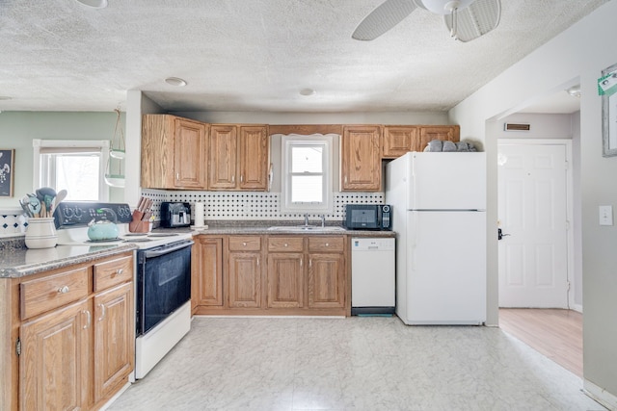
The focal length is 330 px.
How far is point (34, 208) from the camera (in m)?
1.921
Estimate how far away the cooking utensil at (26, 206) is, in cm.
192.4
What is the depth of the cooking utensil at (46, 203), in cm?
197.6
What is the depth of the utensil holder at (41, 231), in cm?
193.0
